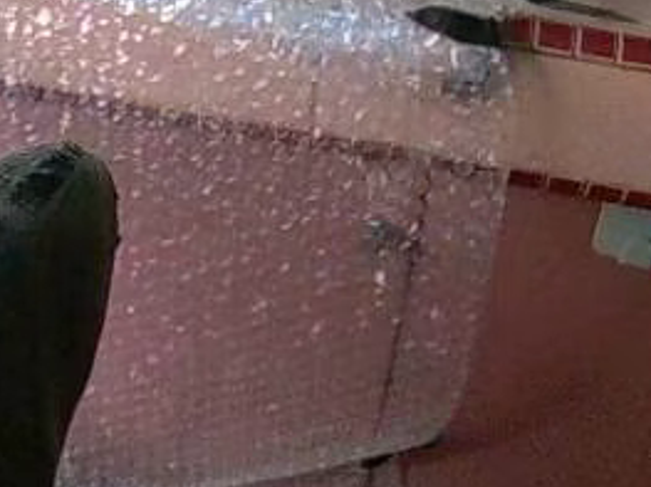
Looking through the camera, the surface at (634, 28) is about 448mm away.
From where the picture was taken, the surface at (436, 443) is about 618mm away.
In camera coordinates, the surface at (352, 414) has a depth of 578mm.
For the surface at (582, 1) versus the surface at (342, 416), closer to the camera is the surface at (582, 1).
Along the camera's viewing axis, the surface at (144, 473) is 616mm out.
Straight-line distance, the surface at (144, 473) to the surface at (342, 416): 129mm.
